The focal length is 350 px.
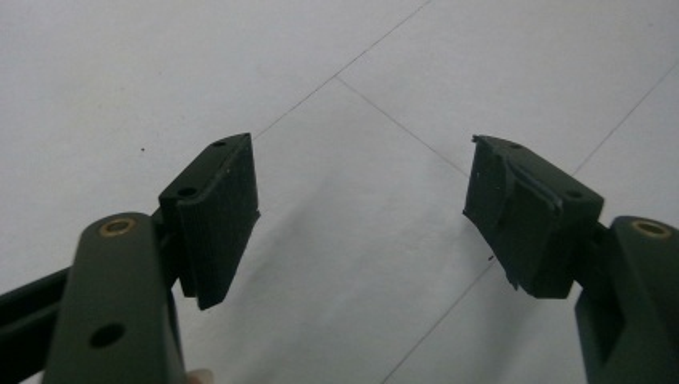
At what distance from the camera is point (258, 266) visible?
11.4cm

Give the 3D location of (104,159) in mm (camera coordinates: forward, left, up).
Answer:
(141, 95, 13)

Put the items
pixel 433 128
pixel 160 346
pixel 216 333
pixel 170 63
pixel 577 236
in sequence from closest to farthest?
1. pixel 160 346
2. pixel 577 236
3. pixel 216 333
4. pixel 433 128
5. pixel 170 63

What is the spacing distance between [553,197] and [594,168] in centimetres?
6.0

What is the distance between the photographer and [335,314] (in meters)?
0.104

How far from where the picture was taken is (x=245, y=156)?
0.319 feet

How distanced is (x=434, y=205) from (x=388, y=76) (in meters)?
0.059

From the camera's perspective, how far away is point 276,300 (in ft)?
0.355

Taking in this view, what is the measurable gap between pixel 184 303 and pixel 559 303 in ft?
0.372

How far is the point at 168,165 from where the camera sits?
136 mm

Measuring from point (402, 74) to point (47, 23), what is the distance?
0.641 ft

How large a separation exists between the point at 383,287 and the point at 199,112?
4.06 inches

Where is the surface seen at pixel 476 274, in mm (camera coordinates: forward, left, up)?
(104, -42, -25)

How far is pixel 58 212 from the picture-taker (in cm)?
13.2

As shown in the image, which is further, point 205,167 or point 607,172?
point 607,172

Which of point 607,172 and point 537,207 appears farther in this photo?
point 607,172

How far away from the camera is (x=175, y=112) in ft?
0.482

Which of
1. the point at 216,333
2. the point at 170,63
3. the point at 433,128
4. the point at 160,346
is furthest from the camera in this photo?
the point at 170,63

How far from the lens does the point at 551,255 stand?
7.4cm

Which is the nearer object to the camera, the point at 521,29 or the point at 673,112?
the point at 673,112

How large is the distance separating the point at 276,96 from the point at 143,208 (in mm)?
67

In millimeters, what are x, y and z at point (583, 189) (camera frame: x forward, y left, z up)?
(72, -52, 0)

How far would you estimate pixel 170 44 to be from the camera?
0.547 ft
